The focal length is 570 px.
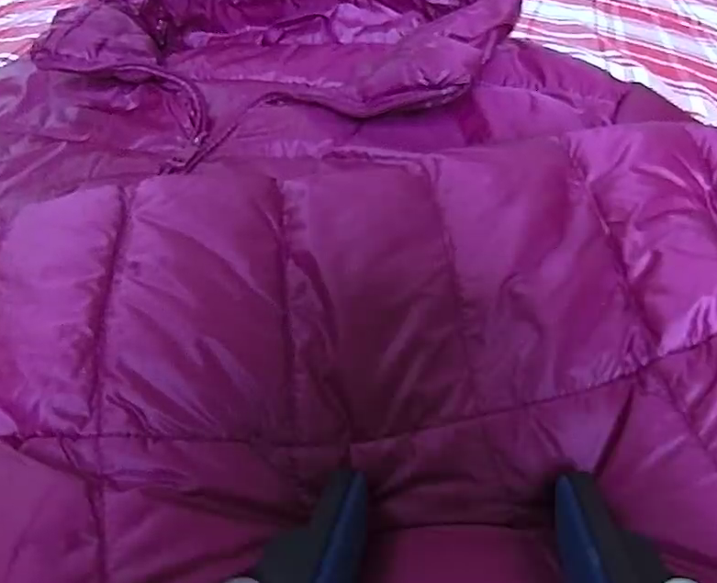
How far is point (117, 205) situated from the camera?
149mm

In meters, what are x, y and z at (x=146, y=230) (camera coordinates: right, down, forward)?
(-0.056, -0.016, 0.140)

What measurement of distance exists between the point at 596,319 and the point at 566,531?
2.02 inches

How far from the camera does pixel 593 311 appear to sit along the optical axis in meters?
0.12

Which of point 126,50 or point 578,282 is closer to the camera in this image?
point 578,282

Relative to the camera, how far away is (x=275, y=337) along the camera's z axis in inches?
4.94

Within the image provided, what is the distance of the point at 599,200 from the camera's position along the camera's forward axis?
146mm

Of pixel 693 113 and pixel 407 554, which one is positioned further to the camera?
pixel 693 113

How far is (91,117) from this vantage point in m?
0.21

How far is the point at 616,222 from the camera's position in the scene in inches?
5.47

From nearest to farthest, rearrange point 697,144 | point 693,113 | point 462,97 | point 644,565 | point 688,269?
point 644,565 → point 688,269 → point 697,144 → point 462,97 → point 693,113

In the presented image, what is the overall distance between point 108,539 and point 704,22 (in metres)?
0.61

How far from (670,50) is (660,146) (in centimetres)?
26.9

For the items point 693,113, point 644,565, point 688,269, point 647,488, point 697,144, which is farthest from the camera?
point 693,113

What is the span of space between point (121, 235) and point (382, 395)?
80 millimetres

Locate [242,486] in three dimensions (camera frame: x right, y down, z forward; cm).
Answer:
(-2.4, 3.8, 10.5)

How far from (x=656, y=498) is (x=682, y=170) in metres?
0.10

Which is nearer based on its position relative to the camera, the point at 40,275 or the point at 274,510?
the point at 274,510

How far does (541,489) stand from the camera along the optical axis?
10.4cm

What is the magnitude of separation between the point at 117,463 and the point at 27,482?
2.2 cm

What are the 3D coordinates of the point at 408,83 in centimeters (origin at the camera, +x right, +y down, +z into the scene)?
(1.6, -7.3, 18.7)

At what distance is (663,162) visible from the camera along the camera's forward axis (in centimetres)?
15.0

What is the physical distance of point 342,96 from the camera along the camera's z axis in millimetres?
204
